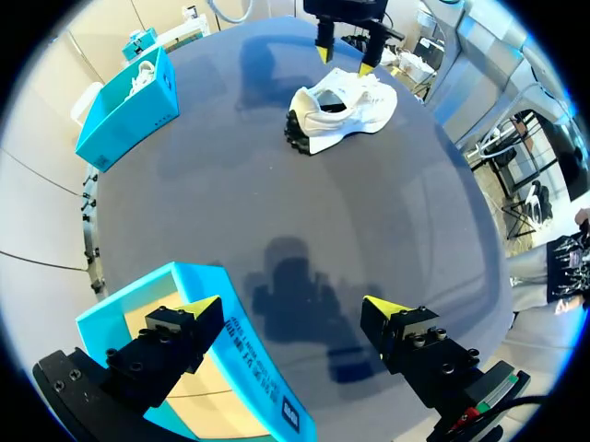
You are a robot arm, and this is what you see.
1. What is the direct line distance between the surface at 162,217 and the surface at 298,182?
274mm
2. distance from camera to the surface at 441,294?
288mm
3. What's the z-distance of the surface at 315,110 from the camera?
266mm
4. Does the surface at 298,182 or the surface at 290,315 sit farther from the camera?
The surface at 298,182
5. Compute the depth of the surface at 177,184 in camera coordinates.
340mm
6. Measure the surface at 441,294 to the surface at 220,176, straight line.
491mm
